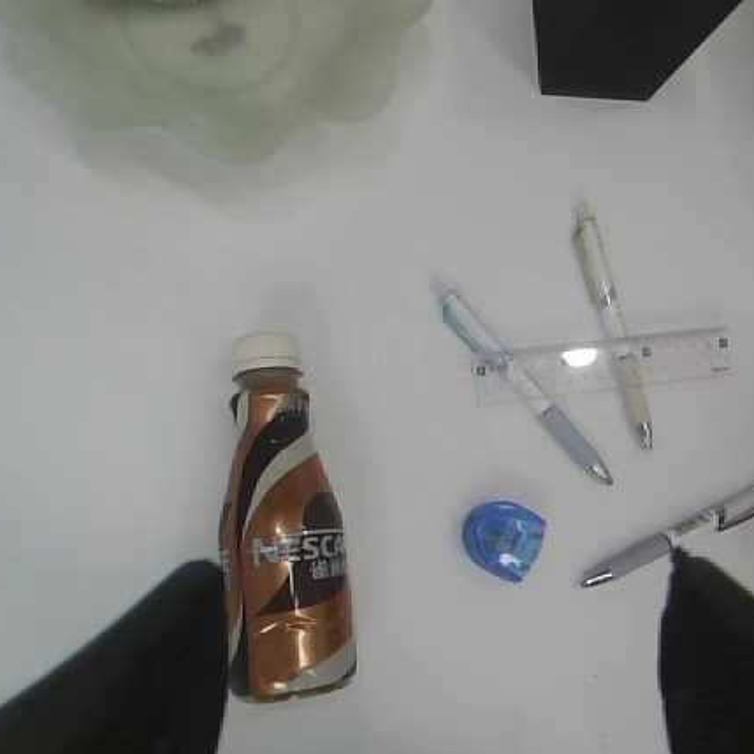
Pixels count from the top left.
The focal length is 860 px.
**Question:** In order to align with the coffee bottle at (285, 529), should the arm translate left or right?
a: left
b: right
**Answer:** a

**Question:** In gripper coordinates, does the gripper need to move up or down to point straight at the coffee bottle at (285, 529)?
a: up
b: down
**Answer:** b

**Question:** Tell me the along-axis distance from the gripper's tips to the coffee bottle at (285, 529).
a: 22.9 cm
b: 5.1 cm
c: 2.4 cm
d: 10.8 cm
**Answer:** a

